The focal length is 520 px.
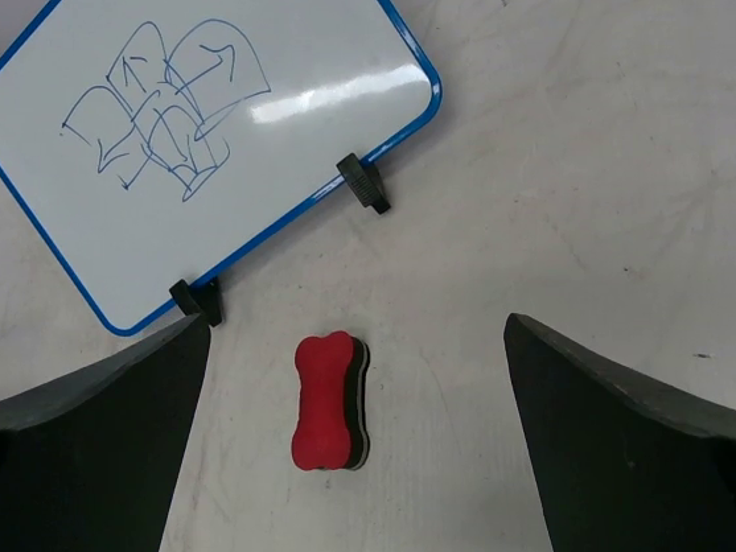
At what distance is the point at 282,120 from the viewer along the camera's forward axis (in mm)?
316

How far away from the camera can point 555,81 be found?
0.29 metres

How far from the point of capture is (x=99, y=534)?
90 millimetres

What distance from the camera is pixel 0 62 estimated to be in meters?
0.35

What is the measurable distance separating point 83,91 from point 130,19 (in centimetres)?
6.0

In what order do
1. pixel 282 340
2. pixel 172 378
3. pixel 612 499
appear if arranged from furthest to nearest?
pixel 282 340
pixel 172 378
pixel 612 499

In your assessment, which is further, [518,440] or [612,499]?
[518,440]

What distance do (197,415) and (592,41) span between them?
33.4cm

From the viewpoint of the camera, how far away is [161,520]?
0.388 ft

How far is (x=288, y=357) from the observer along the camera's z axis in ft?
1.05

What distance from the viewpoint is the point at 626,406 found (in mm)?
86

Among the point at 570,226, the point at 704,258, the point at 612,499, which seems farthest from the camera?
the point at 570,226

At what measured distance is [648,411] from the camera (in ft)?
0.27

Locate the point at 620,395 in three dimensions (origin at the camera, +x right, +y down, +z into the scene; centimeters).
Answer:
(4.4, 2.1, 9.0)

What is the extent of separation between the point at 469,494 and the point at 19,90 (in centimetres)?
39.2

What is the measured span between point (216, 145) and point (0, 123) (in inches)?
6.88

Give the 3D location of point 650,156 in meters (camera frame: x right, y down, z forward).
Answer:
(0.135, -0.057, 0.245)

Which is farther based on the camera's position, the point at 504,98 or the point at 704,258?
the point at 504,98

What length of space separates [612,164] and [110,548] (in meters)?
0.25

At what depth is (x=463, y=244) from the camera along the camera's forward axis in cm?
28.2

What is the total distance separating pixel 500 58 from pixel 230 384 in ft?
0.88

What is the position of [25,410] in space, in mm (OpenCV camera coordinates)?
(-53, 21, 78)

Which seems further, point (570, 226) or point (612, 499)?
point (570, 226)
